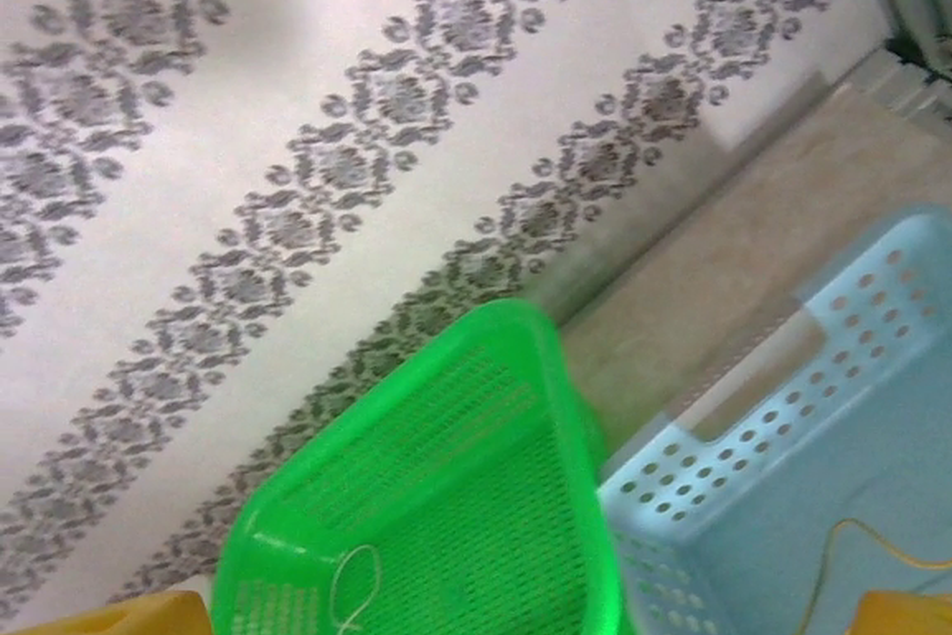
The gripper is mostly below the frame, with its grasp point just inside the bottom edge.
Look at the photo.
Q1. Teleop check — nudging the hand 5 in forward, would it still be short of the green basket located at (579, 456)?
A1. Yep.

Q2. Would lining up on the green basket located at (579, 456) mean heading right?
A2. Yep.

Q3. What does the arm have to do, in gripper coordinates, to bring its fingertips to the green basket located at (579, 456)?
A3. Right: 1.0 in, then down: 4.1 in, then forward: 8.2 in.

